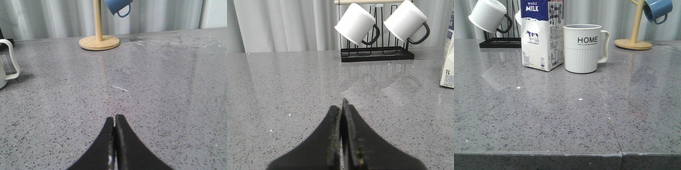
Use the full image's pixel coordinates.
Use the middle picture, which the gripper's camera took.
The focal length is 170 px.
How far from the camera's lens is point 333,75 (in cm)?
45.0

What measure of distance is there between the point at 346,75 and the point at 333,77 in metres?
0.04

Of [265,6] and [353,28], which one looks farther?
[265,6]

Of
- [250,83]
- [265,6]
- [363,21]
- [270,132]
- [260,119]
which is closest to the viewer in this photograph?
[270,132]

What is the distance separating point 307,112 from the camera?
11.49 inches

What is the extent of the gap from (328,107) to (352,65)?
9.32 inches

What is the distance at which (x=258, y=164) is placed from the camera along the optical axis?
0.20m

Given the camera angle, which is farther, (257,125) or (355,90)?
(355,90)

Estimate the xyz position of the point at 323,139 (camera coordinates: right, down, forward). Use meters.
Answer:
(-0.007, 0.027, 0.074)

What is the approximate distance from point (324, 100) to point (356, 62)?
0.805 feet

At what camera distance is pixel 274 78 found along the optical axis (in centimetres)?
44.5

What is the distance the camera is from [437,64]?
1.610 ft

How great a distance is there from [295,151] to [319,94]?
28.5 cm

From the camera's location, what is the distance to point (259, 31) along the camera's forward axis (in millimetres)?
682

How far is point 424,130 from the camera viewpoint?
23.9 centimetres

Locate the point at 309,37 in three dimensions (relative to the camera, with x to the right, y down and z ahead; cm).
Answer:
(-12.7, -16.2, 70.3)

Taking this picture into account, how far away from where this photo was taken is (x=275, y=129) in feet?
0.83
